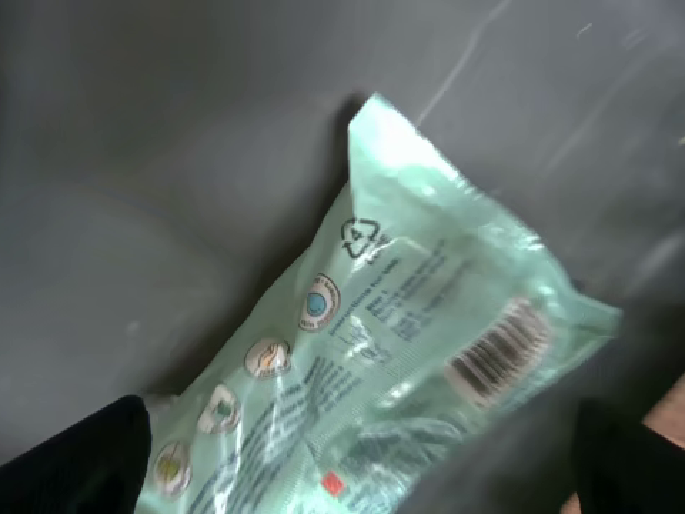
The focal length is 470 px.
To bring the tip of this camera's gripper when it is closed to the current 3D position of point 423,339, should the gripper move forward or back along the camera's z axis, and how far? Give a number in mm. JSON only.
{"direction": "forward", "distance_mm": 19}

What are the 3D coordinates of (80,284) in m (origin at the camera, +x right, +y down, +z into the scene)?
(-0.073, 0.008, 0.130)

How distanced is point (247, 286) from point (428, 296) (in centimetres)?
5.2

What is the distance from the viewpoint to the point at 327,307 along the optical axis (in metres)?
0.113

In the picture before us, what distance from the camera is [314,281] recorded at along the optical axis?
4.49 inches

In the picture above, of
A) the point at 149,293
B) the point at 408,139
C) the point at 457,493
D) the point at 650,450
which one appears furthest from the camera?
the point at 457,493

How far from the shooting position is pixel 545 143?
0.122 m

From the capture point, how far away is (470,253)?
11.1 centimetres

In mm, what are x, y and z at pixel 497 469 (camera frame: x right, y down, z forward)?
(51, 70, 151)

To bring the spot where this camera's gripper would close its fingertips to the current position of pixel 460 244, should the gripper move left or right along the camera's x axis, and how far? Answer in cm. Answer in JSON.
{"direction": "right", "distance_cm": 2.7}

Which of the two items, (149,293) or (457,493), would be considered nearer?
(149,293)

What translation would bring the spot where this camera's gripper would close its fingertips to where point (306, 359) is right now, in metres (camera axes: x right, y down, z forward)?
(-0.010, -0.009, 0.020)

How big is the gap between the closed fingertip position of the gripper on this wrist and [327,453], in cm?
3.0

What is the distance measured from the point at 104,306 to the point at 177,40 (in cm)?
7.4

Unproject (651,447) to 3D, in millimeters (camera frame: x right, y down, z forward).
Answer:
(49, 30, 72)

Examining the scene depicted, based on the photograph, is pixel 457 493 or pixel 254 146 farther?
pixel 457 493

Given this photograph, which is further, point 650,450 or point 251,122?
point 251,122

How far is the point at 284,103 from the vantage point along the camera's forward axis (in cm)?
11.8

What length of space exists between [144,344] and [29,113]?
0.068 meters

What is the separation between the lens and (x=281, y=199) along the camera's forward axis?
4.94 inches

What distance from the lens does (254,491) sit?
11.8cm

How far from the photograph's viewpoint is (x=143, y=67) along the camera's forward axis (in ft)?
0.377

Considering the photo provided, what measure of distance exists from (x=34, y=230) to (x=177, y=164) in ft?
0.141

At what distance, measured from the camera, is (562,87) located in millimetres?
118

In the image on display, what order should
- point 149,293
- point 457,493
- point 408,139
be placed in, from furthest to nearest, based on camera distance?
1. point 457,493
2. point 149,293
3. point 408,139

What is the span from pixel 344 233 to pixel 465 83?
50mm

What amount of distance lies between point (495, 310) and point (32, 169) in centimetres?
12.3
